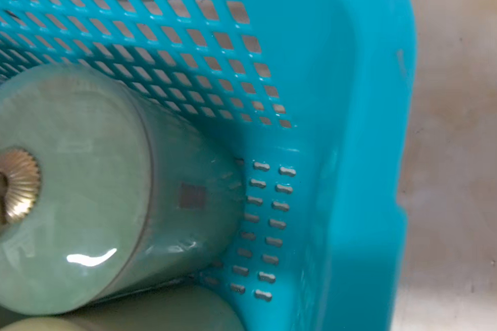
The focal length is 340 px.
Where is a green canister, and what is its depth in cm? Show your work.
Location: (96, 200)
Edge pixels: (54, 65), (122, 289)
Span in the image = √((122 - 54)² + (289 - 65)²) = 234 px
Physical span ≈ 7.5 cm
Distance from the camera = focal length × physical span / span in the image = 340 × 7.5 / 234 = 10.9 cm
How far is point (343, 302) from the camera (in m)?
0.076
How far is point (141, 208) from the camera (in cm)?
11.0
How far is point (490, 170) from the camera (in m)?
0.169
